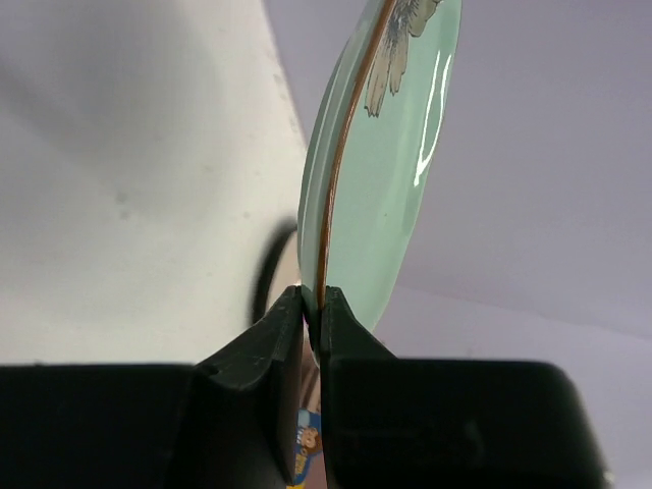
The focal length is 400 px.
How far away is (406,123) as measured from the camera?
0.16 m

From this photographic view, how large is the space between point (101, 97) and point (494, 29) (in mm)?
321

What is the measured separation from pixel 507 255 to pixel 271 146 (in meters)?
0.53

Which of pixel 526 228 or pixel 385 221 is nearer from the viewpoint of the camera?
pixel 385 221

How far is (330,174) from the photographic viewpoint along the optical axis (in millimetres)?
116

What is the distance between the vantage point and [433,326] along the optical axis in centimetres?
101.8

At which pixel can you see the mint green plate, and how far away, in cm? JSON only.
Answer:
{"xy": [377, 204], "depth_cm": 16.8}

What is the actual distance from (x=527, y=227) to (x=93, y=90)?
634 millimetres

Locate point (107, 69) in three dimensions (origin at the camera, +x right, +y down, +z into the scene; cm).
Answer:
(-12.3, -10.0, 21.8)

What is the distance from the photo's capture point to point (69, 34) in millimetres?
192

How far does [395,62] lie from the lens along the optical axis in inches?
5.24

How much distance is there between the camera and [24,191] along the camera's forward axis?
0.19 m

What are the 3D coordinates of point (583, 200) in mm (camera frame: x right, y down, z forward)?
(355, -69, 548)

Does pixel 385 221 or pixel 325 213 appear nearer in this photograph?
pixel 325 213

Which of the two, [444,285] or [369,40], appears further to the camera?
[444,285]

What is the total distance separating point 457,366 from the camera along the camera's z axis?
0.03 m

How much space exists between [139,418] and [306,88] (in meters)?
0.48

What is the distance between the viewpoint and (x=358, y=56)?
0.11 meters
